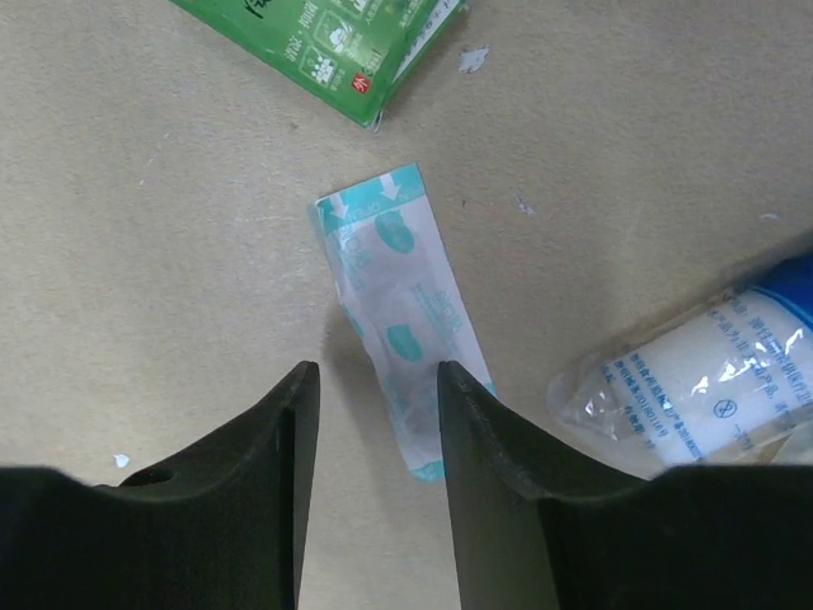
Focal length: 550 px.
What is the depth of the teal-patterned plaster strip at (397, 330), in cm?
15.8
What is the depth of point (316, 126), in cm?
13.7
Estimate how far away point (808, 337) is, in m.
0.115
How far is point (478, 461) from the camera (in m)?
0.087
